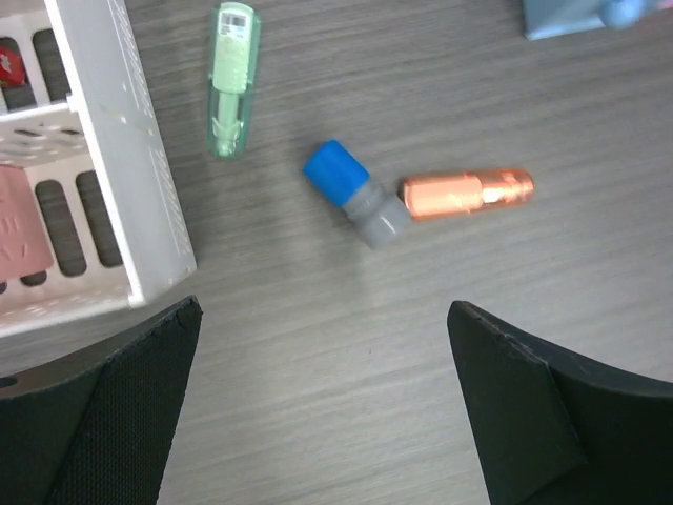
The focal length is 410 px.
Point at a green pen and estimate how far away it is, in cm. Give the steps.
Pixel: (235, 44)
Edges: (209, 78), (253, 81)
Span in the image = √((253 - 209)² + (81 - 78)²) = 44 px
Physical span ≈ 2.5 cm
Depth = focal length × physical span / span in the image = 410 × 2.5 / 44 = 23.3 cm
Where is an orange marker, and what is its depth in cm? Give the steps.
Pixel: (431, 197)
Edges: (465, 172), (470, 213)
Span in the image = √((470 - 465)² + (213 - 172)²) = 41 px
Physical span ≈ 2.5 cm
Depth = focal length × physical span / span in the image = 410 × 2.5 / 41 = 25.0 cm
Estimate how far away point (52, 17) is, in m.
0.15
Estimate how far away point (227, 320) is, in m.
0.26
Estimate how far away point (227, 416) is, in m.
0.27
